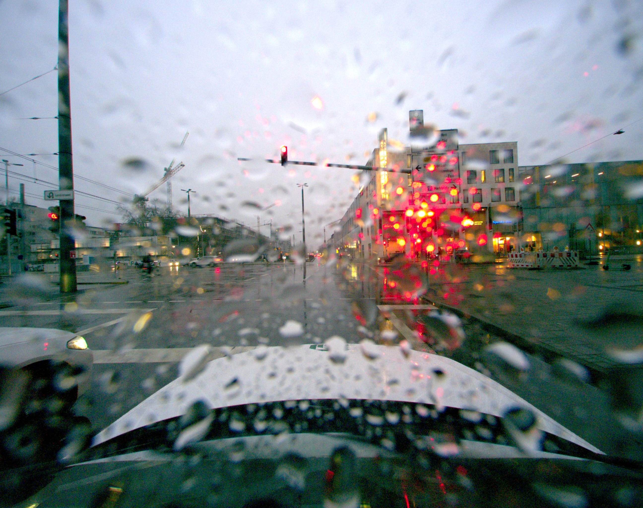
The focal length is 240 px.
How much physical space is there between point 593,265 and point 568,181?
48391 millimetres

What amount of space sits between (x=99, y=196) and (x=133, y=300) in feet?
20.0

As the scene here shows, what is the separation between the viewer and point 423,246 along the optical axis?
57.0 m

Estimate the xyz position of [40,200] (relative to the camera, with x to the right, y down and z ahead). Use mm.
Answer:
(-11571, -2067, 9735)

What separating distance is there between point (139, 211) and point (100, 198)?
3102 inches

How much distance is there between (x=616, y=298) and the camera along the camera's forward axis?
6198mm

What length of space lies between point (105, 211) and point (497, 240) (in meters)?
60.5

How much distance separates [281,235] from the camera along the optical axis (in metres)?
39.5

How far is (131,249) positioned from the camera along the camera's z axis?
66577 millimetres

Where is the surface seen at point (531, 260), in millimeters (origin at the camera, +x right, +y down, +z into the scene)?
(13048, 511, 15275)

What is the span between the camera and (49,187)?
9.84m

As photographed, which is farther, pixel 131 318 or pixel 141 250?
pixel 141 250

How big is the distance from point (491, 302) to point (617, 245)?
54.8 meters

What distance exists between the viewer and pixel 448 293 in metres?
8.47

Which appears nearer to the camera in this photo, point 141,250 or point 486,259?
point 486,259

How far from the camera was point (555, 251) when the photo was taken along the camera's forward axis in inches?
581

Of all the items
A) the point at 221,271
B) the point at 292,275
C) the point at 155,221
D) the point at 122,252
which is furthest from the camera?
the point at 155,221

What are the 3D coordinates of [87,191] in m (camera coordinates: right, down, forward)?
(-10.27, -2.59, 10.38)

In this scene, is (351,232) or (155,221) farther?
(155,221)

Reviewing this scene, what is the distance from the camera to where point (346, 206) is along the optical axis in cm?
5607

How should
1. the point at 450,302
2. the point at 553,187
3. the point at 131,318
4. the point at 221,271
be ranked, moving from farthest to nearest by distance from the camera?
1. the point at 553,187
2. the point at 221,271
3. the point at 450,302
4. the point at 131,318

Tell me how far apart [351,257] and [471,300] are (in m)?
49.9

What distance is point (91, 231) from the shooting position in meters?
10.7
